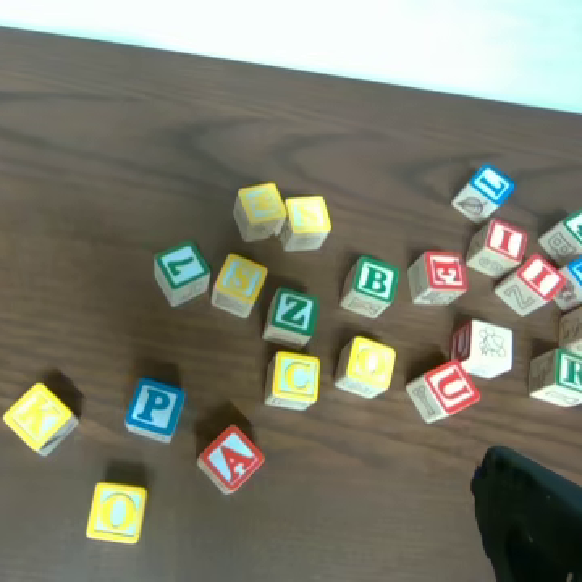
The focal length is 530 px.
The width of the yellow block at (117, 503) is 3.0 cm.
